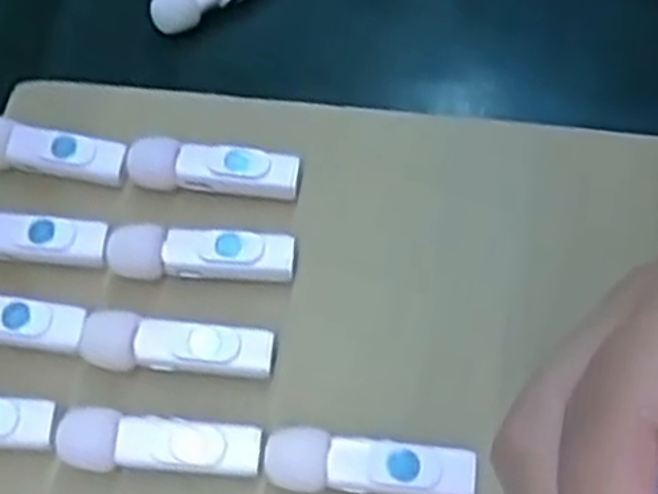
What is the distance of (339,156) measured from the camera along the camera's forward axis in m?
0.369

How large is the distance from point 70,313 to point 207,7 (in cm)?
17.5

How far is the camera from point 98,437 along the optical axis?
0.993 ft

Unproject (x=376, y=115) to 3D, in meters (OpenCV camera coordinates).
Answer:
(0.019, -0.052, 0.373)

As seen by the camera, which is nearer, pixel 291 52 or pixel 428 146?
pixel 428 146

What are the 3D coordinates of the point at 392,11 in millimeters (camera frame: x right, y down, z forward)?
(31, -114, 456)

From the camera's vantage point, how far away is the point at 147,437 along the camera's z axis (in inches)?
11.84

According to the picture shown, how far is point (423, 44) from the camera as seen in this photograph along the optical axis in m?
0.457

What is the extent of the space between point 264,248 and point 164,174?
53 mm

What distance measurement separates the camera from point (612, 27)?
45.7cm

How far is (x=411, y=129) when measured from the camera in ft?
1.219

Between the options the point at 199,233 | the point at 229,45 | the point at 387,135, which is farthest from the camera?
the point at 229,45

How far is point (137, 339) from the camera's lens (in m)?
0.319

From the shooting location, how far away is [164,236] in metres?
0.340

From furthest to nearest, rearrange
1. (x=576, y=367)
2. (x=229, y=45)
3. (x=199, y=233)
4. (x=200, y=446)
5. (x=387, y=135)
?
(x=229, y=45)
(x=387, y=135)
(x=199, y=233)
(x=200, y=446)
(x=576, y=367)

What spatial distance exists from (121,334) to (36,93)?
132 millimetres

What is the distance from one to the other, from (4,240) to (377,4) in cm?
21.5

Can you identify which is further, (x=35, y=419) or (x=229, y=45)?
(x=229, y=45)

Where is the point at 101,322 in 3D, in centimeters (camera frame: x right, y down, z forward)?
(-7.7, 2.6, 32.4)

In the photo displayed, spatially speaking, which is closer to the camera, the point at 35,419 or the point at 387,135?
the point at 35,419

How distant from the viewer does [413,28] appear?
45.6 centimetres

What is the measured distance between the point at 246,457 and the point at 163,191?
114mm

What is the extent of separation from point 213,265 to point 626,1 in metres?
0.257
